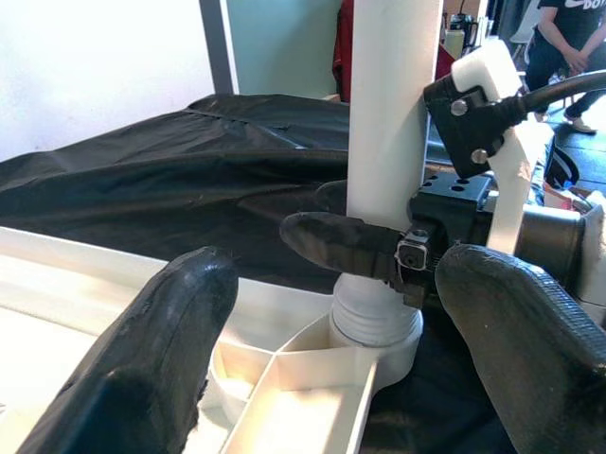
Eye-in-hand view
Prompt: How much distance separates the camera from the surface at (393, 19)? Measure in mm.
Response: About 149 millimeters

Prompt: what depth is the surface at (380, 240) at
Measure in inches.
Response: About 6.7 inches

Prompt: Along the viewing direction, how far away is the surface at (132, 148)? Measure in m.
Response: About 0.552 meters

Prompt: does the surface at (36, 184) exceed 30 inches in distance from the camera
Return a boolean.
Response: False

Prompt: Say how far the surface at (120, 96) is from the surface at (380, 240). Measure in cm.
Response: About 66.1 centimeters

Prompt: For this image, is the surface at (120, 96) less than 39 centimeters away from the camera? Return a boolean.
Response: False

